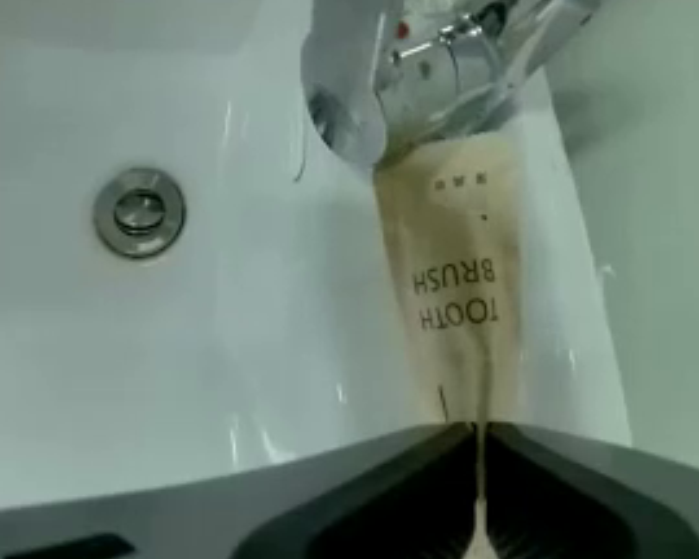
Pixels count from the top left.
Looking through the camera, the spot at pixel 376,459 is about 92 millimetres away.
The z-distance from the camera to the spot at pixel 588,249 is 166 millimetres.
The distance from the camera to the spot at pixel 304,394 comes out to 208 millimetres.
